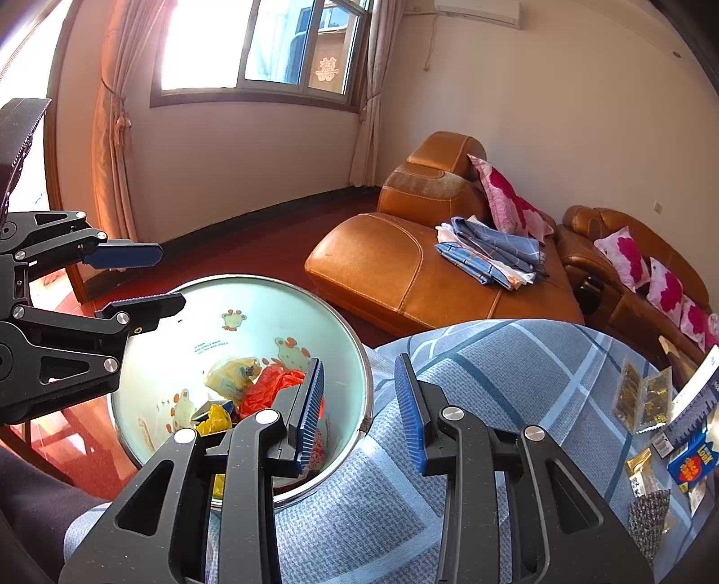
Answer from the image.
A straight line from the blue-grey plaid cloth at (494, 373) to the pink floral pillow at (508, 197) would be 130cm long.
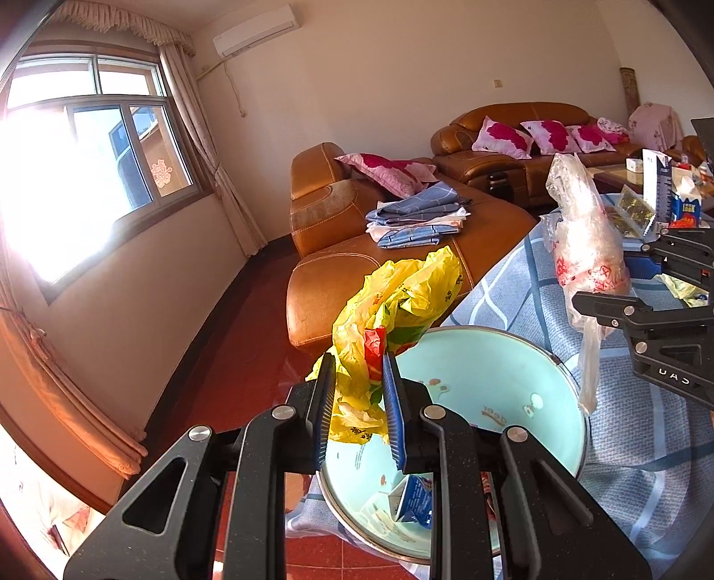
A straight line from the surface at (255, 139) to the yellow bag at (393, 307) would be 273cm long.
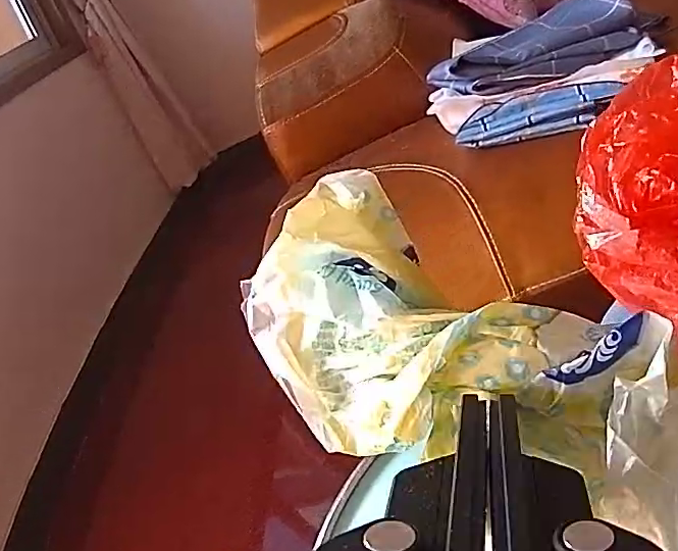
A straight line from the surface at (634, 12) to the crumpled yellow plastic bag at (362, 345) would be 101cm long.
